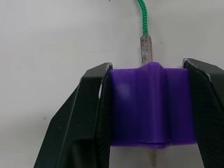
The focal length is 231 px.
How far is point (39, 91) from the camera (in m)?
0.103
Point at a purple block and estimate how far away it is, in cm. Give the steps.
Location: (151, 104)
Endpoints: (153, 62), (153, 149)
Size in the image = 149 − 62 = 87 px
Physical size ≈ 3.0 cm
Depth = focal length × physical size / size in the image = 231 × 3.0 / 87 = 8.0 cm
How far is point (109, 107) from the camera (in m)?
0.081
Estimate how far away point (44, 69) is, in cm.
10.7
